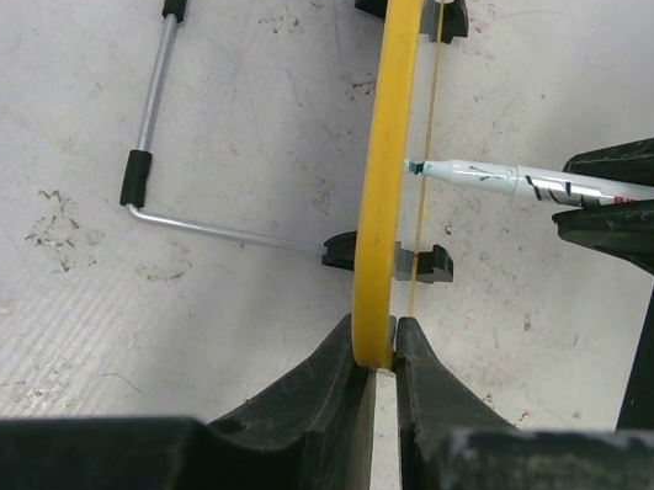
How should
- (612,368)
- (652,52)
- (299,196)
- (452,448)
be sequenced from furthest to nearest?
(652,52), (612,368), (299,196), (452,448)

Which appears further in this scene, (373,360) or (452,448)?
(373,360)

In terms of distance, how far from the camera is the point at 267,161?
0.292 metres

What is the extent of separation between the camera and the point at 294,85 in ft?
1.001

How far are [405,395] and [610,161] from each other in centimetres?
11.7

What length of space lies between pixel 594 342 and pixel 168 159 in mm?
292

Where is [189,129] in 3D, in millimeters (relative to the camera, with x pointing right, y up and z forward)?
(-68, 58, 282)

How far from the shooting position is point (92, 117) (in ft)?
0.881

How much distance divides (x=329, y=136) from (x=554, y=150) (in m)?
0.171

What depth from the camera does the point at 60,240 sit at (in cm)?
25.4

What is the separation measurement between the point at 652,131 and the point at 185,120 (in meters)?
0.358

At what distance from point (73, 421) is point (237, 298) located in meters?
0.238

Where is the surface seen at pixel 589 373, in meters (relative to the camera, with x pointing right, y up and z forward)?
(0.179, -0.088, 0.339)

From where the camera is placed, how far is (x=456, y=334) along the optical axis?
1.020ft

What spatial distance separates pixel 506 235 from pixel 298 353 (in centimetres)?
15.7

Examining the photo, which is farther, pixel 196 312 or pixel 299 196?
pixel 299 196

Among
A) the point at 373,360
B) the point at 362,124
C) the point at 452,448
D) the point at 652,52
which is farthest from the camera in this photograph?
the point at 652,52

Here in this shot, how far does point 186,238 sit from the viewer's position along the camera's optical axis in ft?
0.891

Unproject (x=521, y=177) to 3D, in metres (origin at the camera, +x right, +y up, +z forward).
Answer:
(0.060, 0.021, 0.159)

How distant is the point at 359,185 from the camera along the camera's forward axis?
1.006 feet

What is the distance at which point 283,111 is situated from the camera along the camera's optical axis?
0.301 m

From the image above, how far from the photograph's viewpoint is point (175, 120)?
28.1cm

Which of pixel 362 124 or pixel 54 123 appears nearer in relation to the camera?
pixel 54 123
